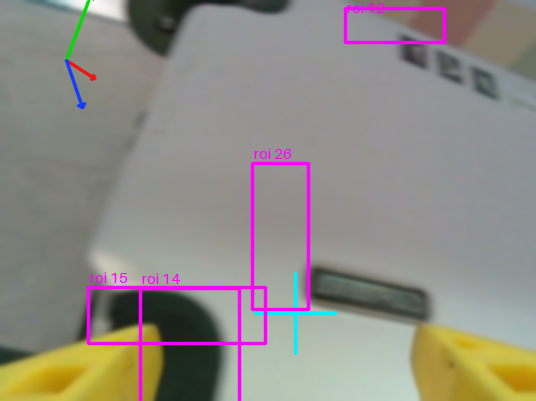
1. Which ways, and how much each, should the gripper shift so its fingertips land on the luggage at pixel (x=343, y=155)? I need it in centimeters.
Right 2.8 centimeters, then up 2.1 centimeters, then forward 9.7 centimeters.
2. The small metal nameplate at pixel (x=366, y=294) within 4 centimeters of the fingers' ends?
No.
